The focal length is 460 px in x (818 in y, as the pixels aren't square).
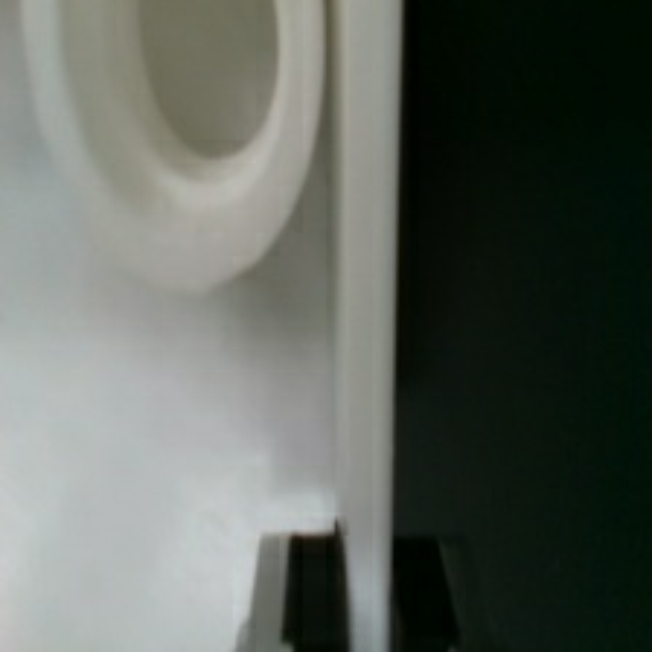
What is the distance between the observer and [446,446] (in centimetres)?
12.4

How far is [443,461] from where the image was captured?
0.409ft

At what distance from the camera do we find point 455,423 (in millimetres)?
123

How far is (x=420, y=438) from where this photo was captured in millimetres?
123
